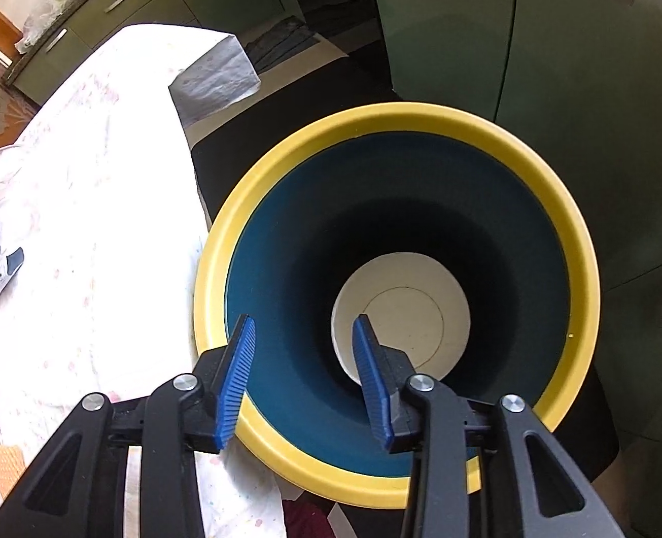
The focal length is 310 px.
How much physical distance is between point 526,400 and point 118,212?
0.905 feet

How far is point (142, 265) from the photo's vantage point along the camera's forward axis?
0.150 metres

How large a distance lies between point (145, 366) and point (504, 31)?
593mm

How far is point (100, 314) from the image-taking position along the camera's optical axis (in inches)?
5.80

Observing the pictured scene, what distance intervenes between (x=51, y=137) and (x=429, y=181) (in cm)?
40.8

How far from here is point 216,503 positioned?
0.117 metres

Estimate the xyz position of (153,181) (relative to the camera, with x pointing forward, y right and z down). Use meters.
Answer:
(0.171, -0.113, -0.055)

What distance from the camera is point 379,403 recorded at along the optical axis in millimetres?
80

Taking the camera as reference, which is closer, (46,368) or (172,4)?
(46,368)

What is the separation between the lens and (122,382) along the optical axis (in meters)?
0.132

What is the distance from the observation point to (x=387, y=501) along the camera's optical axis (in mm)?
117

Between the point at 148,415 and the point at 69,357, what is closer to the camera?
the point at 148,415

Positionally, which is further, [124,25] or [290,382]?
[124,25]

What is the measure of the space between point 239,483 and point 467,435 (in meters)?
0.135

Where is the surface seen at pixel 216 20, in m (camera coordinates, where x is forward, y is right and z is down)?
(1.032, -0.507, -1.155)

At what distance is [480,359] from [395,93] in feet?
3.188

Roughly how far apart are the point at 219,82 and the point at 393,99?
0.730 m

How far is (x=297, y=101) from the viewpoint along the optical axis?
1043mm

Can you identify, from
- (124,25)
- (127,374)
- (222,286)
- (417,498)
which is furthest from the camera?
(124,25)

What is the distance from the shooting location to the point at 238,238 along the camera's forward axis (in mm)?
182

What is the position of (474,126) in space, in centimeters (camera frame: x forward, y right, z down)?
(17.0, 9.5, -8.9)

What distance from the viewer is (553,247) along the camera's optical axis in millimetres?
161

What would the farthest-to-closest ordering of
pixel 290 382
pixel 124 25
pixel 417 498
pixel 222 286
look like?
1. pixel 124 25
2. pixel 290 382
3. pixel 222 286
4. pixel 417 498
